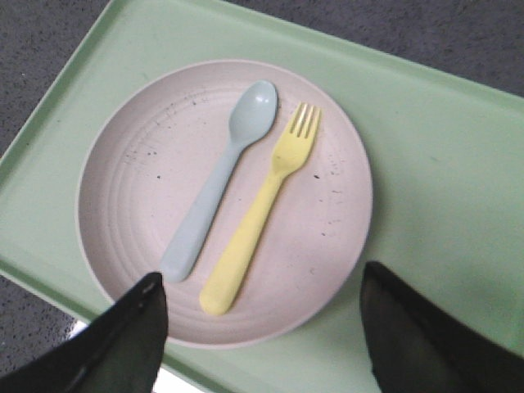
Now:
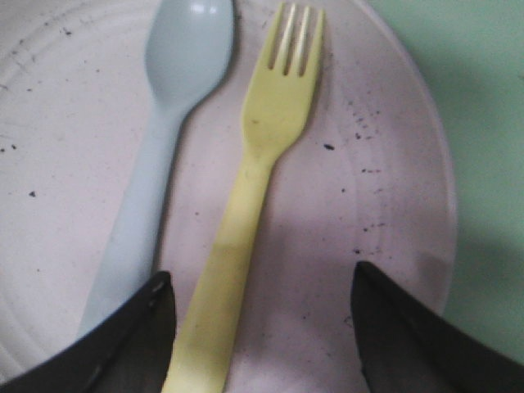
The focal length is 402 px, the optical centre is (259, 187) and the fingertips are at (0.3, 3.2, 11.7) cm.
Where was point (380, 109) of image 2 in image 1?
[344, 159]
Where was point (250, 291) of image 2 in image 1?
[260, 246]
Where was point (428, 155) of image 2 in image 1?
[364, 183]
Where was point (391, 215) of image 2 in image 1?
[344, 216]
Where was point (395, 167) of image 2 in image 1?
[349, 191]
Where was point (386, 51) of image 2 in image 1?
[348, 131]
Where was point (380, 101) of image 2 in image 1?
[344, 155]
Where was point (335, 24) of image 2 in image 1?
[326, 115]
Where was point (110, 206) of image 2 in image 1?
[196, 188]
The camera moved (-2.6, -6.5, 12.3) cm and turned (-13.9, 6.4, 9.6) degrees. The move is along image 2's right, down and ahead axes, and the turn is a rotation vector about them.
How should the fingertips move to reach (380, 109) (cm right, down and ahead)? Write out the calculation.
Match in image 1: (344, 159)
Lens distortion: small
Corrected for the turn = (344, 159) rotated by (13.9, -6.4, -9.6) degrees = (287, 48)
Shift in x = 287 - 380 = -93 px
Pixels from centre = 287 - 259 = 28 px
Depth = (focal length × move right - pixels from centre × move ahead) / shift = (402 × (-2.6) - 28 × 12.3) / (-93) = (-1045.2 - 344.4) / (-93) = -1389.6 / (-93) = 14.9 cm
Right of the camera = (x - centre x) × depth / focal length = (380 - 259) × 14.9 / 402 = 4.5 cm
Down from the camera = (y - centre y) × depth / focal length = (109 - 187) × 14.9 / 402 = -2.9 cm
From the fingertips = (right, down, depth) - fingertips = (4.5, -2.9, 14.9) - (0.3, 3.2, 11.7) = (4.2, -6.1, 3.2) cm
Between the fingers? no
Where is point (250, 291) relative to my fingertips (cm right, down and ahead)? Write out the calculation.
Match in image 1: (260, 246)
Lens distortion: small
Corrected for the turn = (260, 246) rotated by (13.9, -6.4, -9.6) degrees = (217, 151)
Shift in y = 151 - 291 = -140 px
Pixels from centre = 151 - 187 = -36 px
Depth = (focal length × move down - pixels from centre × move ahead) / shift = (402 × (-6.5) - (-36) × 12.3) / (-140) = (-2613 - (-442.8)) / (-140) = -2170.2 / (-140) = 15.5 cm
Right of the camera = (x - centre x) × depth / focal length = (250 - 259) × 15.5 / 402 = -0.3 cm
Down from the camera = (y - centre y) × depth / focal length = (291 - 187) × 15.5 / 402 = 4.0 cm
From the fingertips = (right, down, depth) - fingertips = (-0.3, 4.0, 15.5) - (0.3, 3.2, 11.7) = (-0.6, 0.8, 3.8) cm
Between the fingers? no
